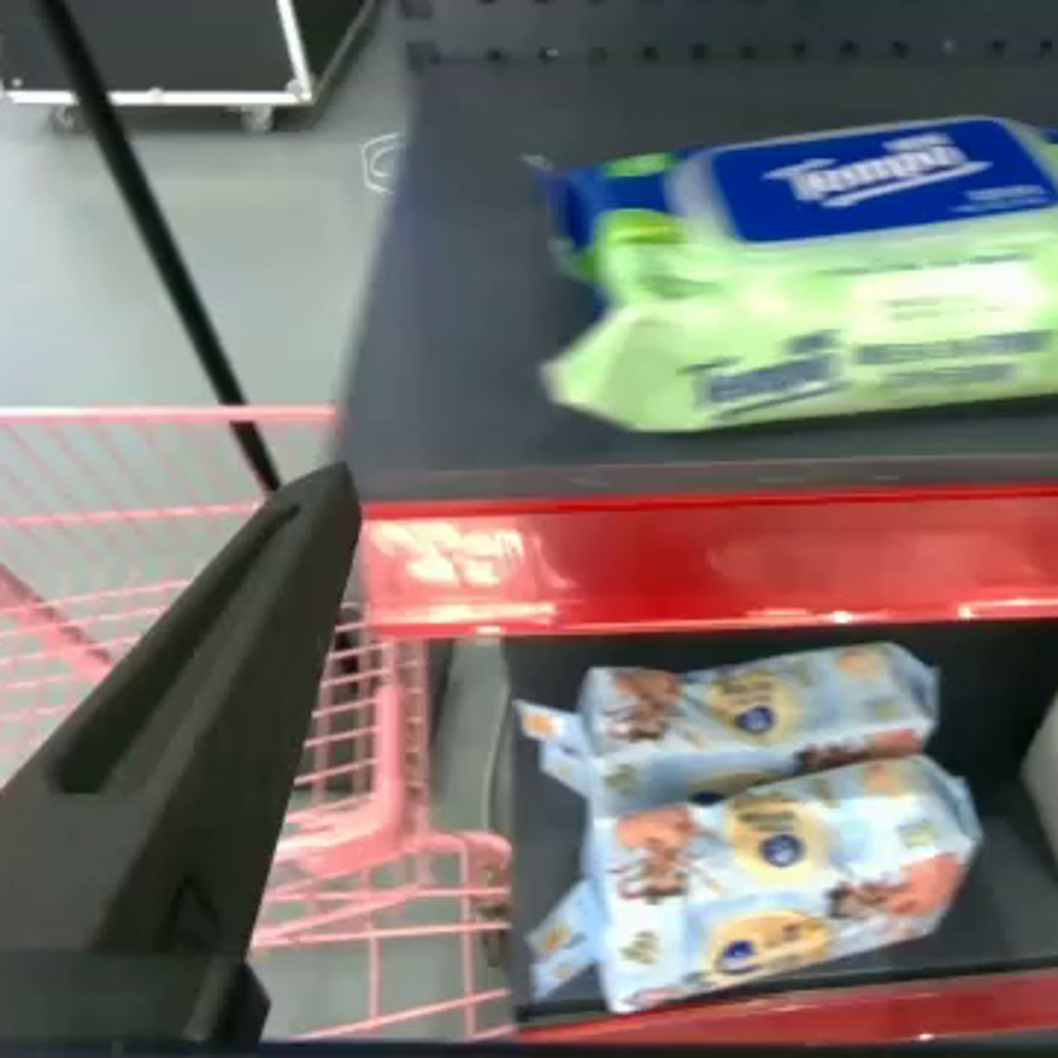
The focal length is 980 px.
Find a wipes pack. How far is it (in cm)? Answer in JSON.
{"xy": [745, 886], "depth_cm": 51.4}
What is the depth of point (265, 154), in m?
2.166
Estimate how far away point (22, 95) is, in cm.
214.3
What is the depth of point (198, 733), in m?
0.085
